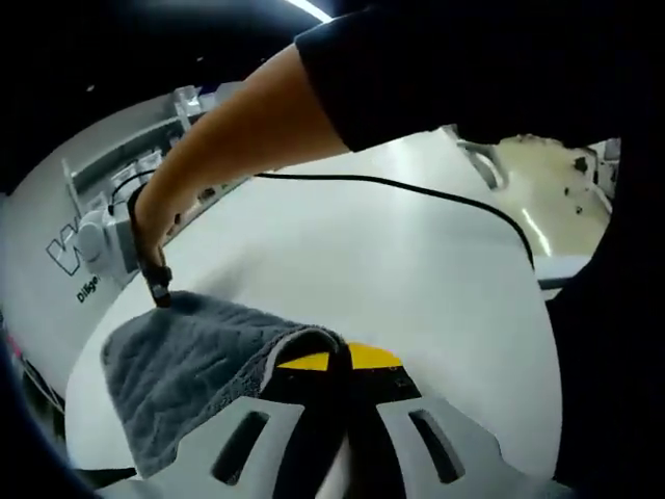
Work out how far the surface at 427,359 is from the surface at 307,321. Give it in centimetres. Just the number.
9.8

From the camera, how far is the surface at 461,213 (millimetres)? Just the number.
203

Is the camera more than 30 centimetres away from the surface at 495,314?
nope

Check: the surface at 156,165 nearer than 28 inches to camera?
nope

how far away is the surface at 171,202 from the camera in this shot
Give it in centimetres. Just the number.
15.4

